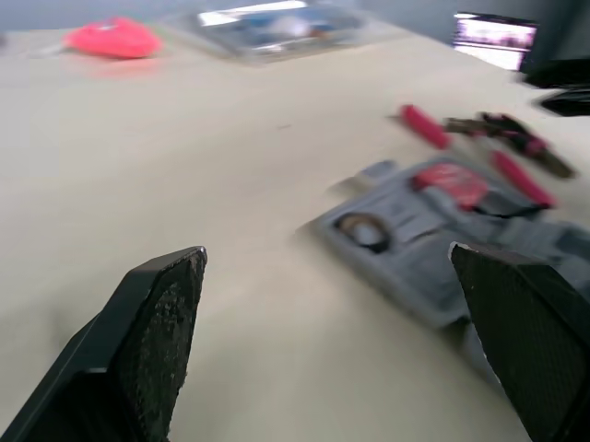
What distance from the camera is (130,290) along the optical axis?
0.067 meters

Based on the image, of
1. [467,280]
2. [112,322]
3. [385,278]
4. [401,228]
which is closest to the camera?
[112,322]

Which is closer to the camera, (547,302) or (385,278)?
(547,302)

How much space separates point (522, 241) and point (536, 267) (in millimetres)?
269

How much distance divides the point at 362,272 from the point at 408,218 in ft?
0.245

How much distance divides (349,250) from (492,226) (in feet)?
0.479

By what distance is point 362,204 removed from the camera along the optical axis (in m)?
0.304

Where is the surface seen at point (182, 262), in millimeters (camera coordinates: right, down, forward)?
(-27, 9, 84)

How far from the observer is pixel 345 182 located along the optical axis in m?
0.345

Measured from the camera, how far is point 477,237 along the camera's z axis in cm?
30.4

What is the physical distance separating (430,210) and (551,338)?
0.883ft

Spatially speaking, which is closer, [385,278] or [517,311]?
[517,311]

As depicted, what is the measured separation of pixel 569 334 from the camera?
0.197ft

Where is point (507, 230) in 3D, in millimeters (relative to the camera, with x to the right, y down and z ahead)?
(182, 7, 314)

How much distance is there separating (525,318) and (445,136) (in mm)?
405

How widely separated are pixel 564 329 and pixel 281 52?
23.31 inches

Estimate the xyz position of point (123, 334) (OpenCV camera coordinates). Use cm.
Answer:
(-2.8, 1.8, 5.8)

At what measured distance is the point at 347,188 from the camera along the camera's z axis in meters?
0.339

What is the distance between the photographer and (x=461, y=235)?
304 mm

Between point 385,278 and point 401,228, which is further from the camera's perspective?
point 401,228

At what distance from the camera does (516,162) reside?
44.5 cm

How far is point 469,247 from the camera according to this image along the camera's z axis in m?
0.098

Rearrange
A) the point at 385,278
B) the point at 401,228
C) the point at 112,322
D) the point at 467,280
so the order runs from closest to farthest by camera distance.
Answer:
the point at 112,322
the point at 467,280
the point at 385,278
the point at 401,228
